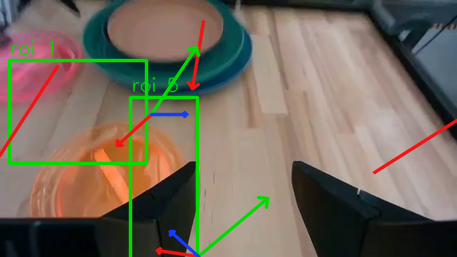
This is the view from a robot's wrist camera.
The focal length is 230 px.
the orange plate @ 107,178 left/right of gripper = Left.
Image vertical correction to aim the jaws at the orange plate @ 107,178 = Down.
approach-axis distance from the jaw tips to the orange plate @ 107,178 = 13.5 cm.
